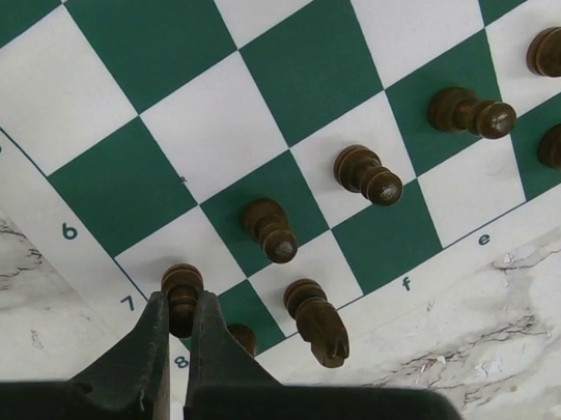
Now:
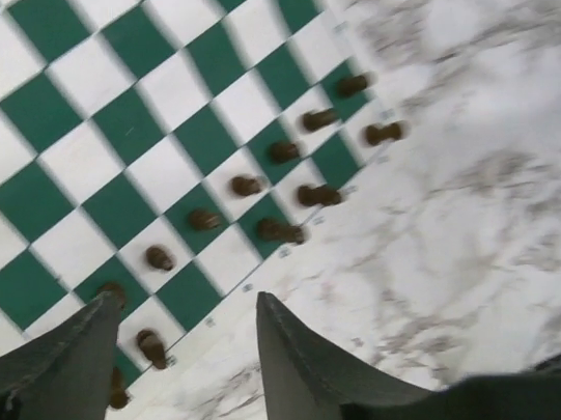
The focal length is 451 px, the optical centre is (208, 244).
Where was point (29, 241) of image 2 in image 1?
[140, 105]
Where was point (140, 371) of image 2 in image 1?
[283, 336]
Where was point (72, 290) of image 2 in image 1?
[202, 203]
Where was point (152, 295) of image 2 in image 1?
[329, 229]
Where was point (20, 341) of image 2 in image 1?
[110, 274]
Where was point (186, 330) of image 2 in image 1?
[366, 289]
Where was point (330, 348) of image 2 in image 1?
on the gripper
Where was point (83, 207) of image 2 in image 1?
[242, 56]
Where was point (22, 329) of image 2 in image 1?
[114, 253]
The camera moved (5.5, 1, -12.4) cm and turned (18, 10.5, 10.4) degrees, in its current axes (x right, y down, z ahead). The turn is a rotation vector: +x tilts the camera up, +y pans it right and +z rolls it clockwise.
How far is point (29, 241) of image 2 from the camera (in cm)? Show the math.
Match in image 1: (140, 105)
Lens distortion: small
Without the rotation = (140, 105) rotated by (-18, -10.5, -10.4) degrees = (45, 269)
Shift in y = 269 - 241 = 28 px
Pixels from centre = 269 - 244 = 25 px
Depth = (focal length · move down - pixels from centre · move ahead) / shift = (451 · 1 - 25 · (-12.4)) / 28 = (451 - (-310)) / 28 = 761 / 28 = 27.2 cm
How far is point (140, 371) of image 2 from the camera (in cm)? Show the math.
Match in image 1: (283, 336)
Lens distortion: small
Without the rotation = (283, 336) rotated by (-18, -10.5, -10.4) degrees = (234, 486)
Shift in y = 486 - 371 = 115 px
Pixels from centre = 486 - 244 = 242 px
Depth = (focal length · move down - pixels from centre · move ahead) / shift = (451 · 1 - 242 · (-12.4)) / 115 = (451 - (-3000.8)) / 115 = 3451.8 / 115 = 30.0 cm
